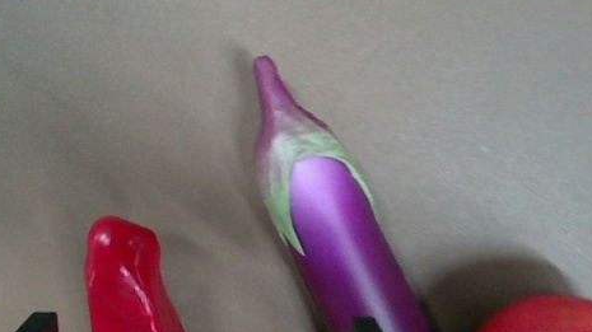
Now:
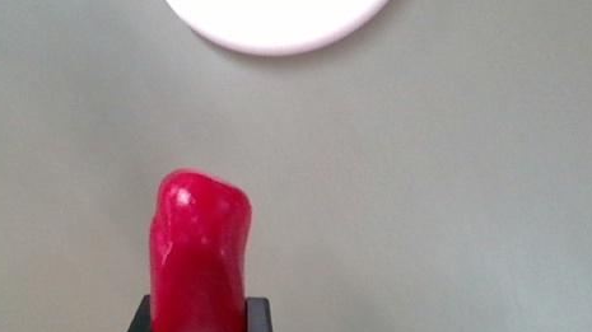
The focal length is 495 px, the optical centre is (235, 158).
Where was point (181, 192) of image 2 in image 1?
moved
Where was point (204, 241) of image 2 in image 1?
moved
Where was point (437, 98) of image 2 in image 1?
out of view
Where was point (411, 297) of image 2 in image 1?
out of view
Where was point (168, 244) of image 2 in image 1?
moved
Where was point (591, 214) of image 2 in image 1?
out of view
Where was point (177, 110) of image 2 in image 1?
out of view
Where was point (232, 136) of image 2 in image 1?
out of view
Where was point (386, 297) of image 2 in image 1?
out of view
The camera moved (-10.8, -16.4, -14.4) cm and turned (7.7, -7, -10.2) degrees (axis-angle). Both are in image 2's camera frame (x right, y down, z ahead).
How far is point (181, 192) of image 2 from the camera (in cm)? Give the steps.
Same point in image 1: it moved, so can't triangulate
Depth ~ 11.9 cm
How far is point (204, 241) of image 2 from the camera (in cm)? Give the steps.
Same point in image 1: it moved, so can't triangulate
Depth ~ 11.7 cm
